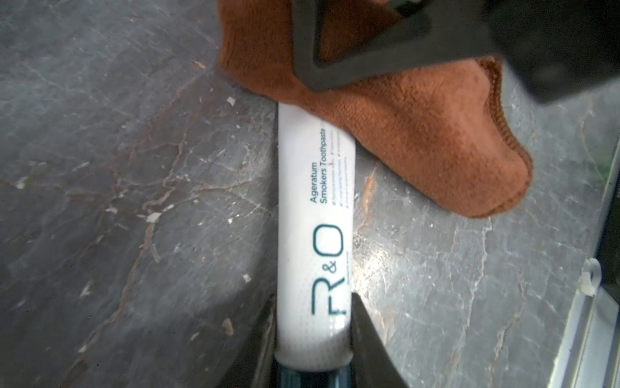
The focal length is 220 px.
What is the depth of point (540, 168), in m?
0.17
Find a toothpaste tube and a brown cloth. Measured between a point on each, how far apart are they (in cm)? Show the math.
Toothpaste tube: pixel (313, 217), depth ≈ 8.5 cm
Brown cloth: pixel (402, 127), depth ≈ 10.1 cm
Offset across the image ≈ 5.6 cm
Depth offset = 10.1 - 8.5 = 1.6 cm
Distance = √(offset across the image² + depth offset²) = √(5.6² + 1.6²) = 5.8 cm
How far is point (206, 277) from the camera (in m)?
0.10
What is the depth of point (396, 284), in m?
0.12
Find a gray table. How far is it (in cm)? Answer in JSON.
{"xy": [134, 168], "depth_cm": 9.7}
